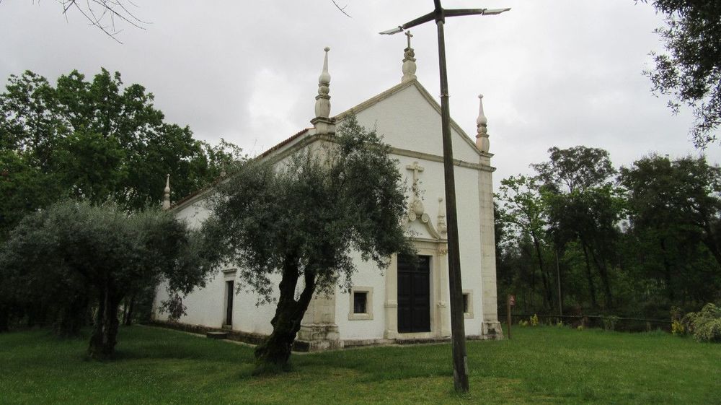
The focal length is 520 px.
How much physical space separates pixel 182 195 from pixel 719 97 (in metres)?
29.6

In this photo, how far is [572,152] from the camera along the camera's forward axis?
42531 millimetres

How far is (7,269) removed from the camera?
1439 centimetres

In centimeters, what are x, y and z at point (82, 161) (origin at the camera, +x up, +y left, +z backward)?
(176, 1188, -2231)

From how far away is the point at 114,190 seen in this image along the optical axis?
79.7 ft

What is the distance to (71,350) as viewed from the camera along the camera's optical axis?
1720 cm

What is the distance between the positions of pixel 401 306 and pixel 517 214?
69.6 ft

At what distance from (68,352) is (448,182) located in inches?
553

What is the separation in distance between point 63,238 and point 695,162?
97.3 feet

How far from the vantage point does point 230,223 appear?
11.5 meters

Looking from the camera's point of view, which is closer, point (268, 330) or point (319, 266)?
point (319, 266)

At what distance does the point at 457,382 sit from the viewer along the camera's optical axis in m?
8.85

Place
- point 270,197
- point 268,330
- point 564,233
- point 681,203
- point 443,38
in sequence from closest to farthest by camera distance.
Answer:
point 443,38 → point 270,197 → point 268,330 → point 681,203 → point 564,233

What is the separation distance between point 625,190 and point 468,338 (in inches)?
792

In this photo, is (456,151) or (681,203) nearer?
(456,151)

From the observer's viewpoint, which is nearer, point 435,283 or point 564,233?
point 435,283

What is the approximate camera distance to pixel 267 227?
36.7ft

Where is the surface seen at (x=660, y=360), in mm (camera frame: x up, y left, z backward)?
(-3872, -7364, -12797)

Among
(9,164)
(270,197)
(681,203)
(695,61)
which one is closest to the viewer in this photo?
(695,61)

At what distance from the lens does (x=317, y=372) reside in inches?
460

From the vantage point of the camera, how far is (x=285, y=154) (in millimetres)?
18422

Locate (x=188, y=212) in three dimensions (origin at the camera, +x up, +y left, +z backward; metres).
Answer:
(-0.52, 8.94, -27.12)

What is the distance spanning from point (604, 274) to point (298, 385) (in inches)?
1118
